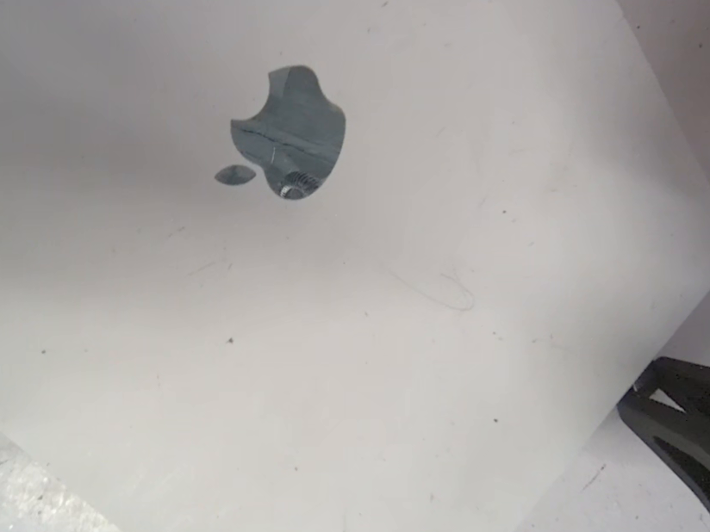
Operator: Figure out whether the point at (74, 50) or the point at (534, 281) is nearer the camera.
Robot: the point at (74, 50)
Operator: Is the distance from the camera to the point at (708, 497) greater than the distance to the point at (337, 120)? Return a boolean.
Robot: true
Operator: Compare the depth of the point at (421, 176) and the point at (10, 437). Which is farther?
Robot: the point at (421, 176)
Operator: How far is the point at (421, 176) to the point at (534, 281)?
Robot: 5.7 cm
Operator: What depth does the camera see the point at (182, 108) at?
Robot: 14.8 cm
Operator: Say how far the point at (337, 120) is from the point at (708, 497).
Robot: 17.8 cm
